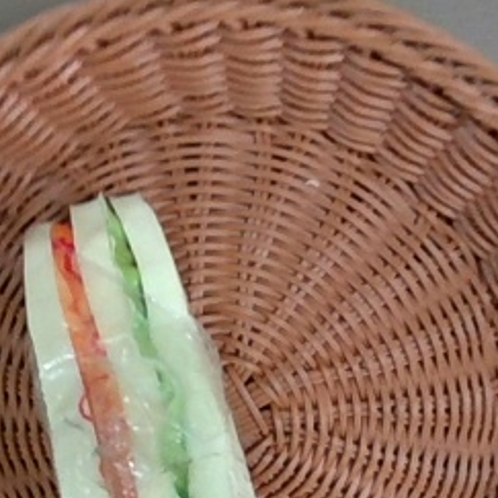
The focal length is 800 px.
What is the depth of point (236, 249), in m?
0.287
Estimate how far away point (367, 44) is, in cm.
23.6
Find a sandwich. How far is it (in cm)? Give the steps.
Location: (138, 453)
Endpoints: (52, 451), (229, 416)
Apparent span = √((229 - 52)² + (451 - 416)²) = 180 px
Physical span ≈ 5.0 cm
Depth = focal length × physical span / apparent span = 800 × 5.0 / 180 = 22.2 cm
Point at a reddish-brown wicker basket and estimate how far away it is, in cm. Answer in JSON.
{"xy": [455, 349], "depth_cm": 28.7}
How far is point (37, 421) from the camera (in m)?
0.305
